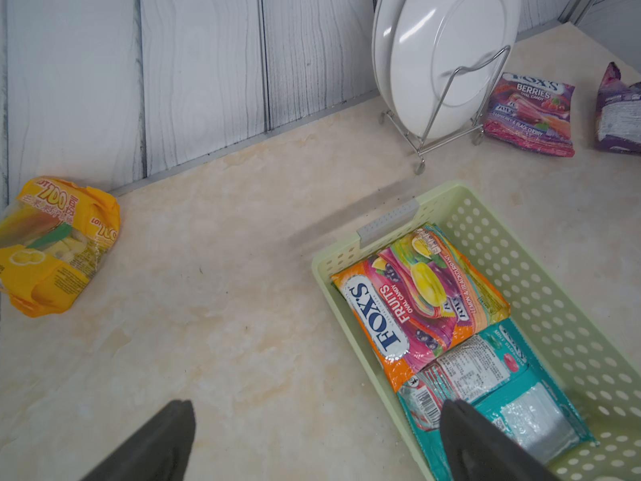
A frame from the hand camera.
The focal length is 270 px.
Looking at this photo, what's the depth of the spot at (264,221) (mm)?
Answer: 406mm, roughly.
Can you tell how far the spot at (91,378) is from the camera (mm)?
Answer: It's 314mm away.
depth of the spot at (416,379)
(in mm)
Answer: It's roughly 282mm from the lens.
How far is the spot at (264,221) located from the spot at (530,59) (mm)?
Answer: I get 580mm.
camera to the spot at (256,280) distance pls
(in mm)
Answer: Approximately 366mm.
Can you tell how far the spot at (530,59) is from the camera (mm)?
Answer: Somewhere near 546mm.
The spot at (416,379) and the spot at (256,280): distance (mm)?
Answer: About 223mm apart.
